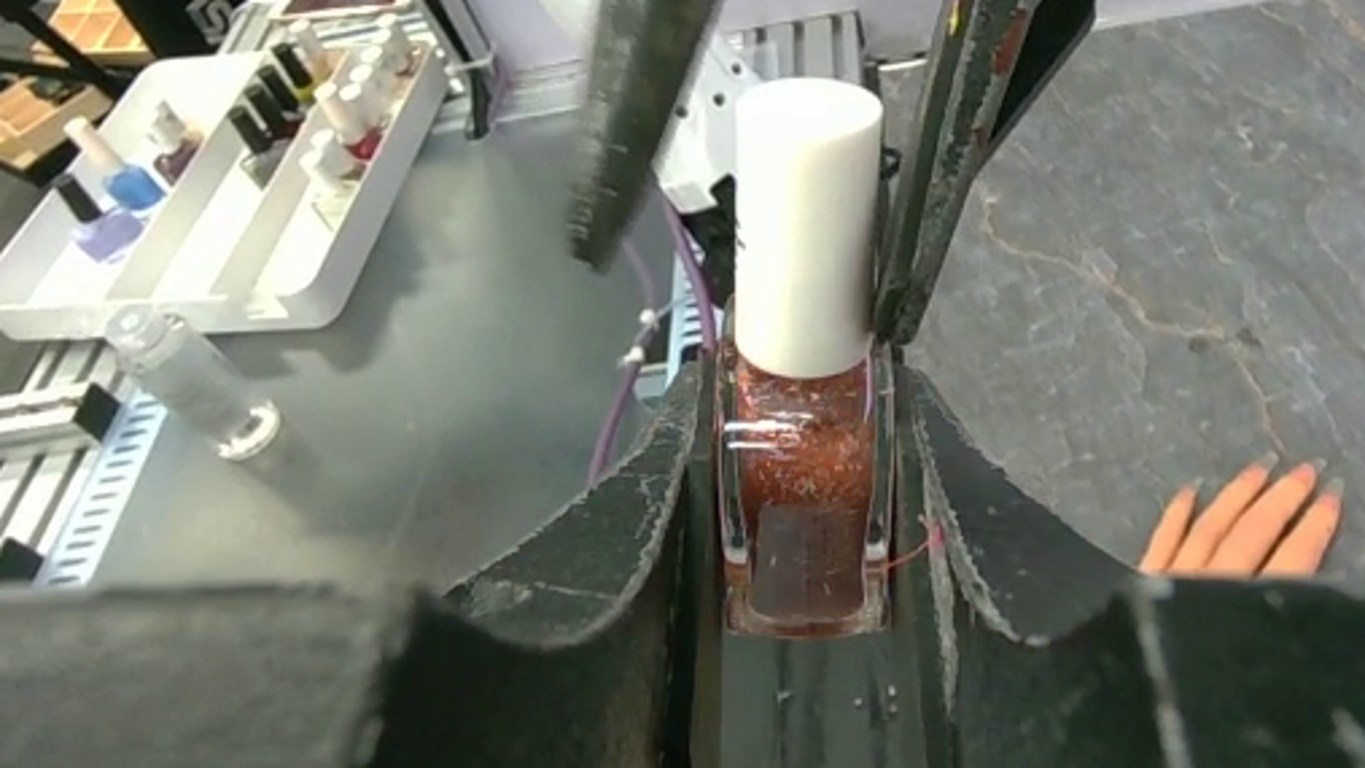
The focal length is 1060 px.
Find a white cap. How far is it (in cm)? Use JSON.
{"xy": [809, 136], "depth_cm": 10.4}
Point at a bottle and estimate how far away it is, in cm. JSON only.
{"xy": [130, 184], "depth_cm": 77.0}
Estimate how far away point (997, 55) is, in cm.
11.9
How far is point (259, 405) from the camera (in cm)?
63.7
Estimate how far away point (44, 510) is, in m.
0.640
